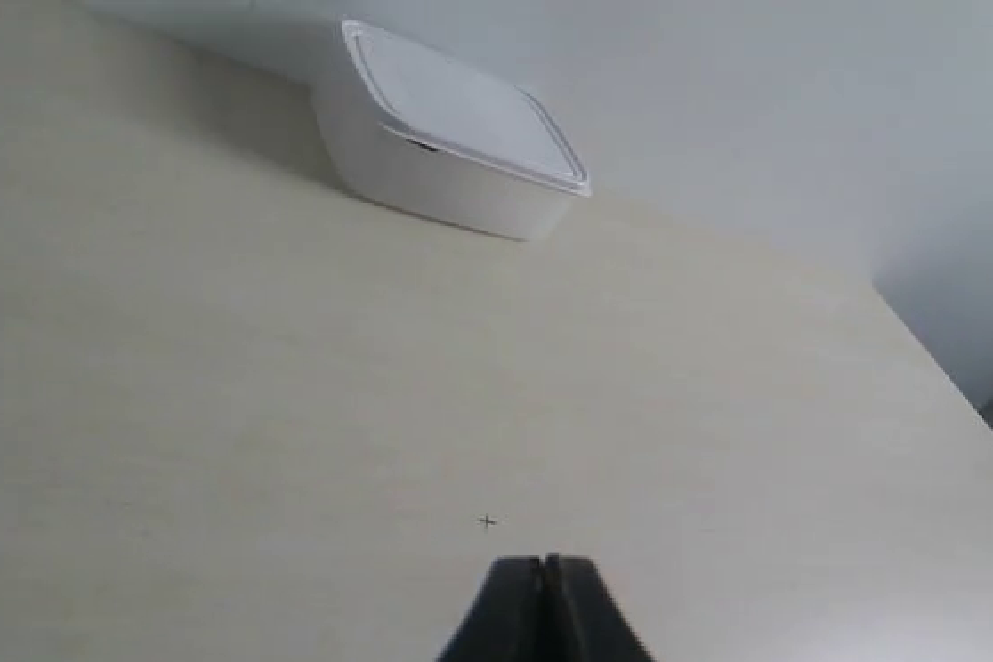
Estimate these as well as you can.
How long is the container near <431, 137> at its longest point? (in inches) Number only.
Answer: 8.0
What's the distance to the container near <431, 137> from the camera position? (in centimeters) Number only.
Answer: 55.0
